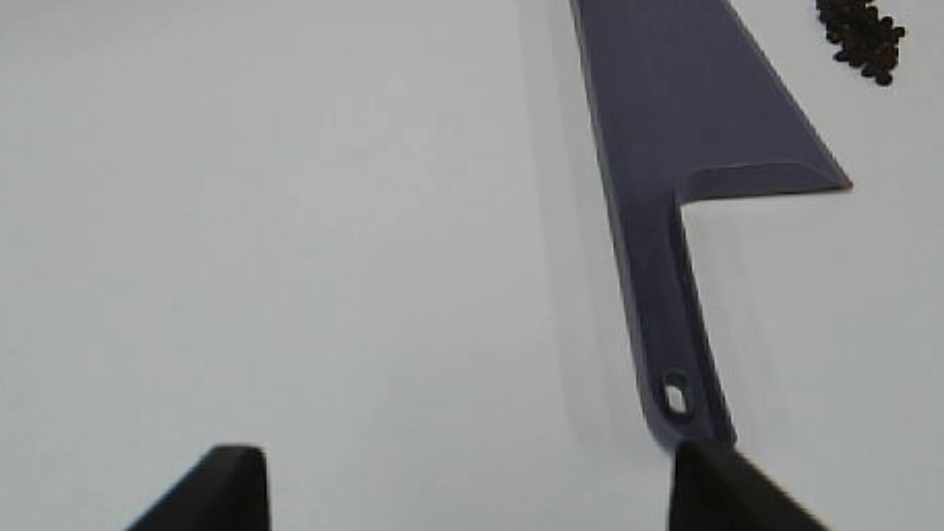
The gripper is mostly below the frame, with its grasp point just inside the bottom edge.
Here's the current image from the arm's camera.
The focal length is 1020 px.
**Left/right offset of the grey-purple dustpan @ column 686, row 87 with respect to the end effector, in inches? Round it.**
Right by 5 in.

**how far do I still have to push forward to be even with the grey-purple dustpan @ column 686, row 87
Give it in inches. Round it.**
16 in.

